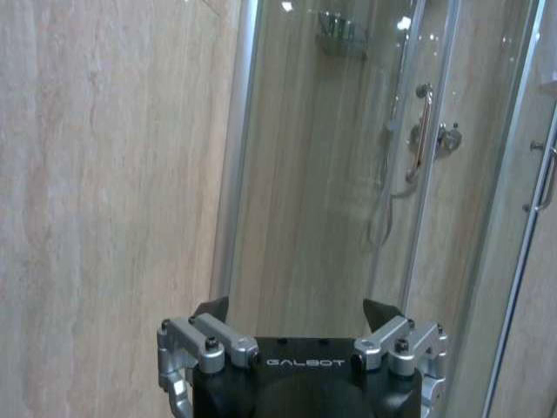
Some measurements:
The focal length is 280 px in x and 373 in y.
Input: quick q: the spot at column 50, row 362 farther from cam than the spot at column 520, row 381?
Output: no
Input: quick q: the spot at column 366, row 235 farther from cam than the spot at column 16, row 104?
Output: yes
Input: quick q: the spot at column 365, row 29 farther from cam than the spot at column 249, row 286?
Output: no
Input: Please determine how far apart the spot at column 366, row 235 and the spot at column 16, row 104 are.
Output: roughly 60.4 cm
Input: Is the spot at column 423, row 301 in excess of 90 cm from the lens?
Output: yes
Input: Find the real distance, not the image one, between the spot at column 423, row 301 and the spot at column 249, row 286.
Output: roughly 94.5 cm
